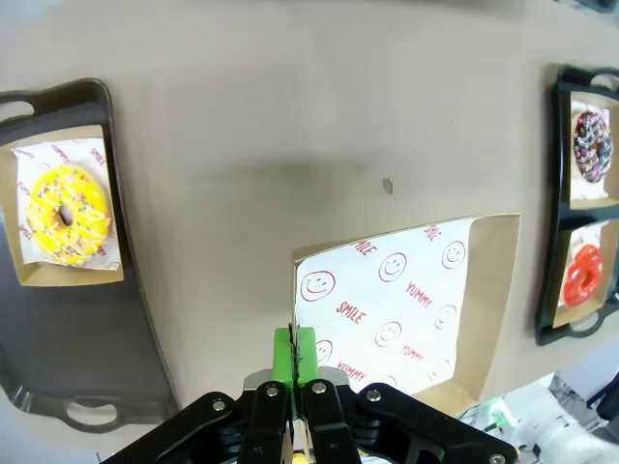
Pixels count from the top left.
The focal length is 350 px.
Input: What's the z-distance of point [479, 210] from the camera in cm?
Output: 37.2
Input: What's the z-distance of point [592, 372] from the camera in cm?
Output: 141.6
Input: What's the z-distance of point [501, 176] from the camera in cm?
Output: 36.3
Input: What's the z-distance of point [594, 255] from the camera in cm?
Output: 38.1
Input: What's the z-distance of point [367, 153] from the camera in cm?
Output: 33.5
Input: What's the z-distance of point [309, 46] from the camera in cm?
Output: 29.8
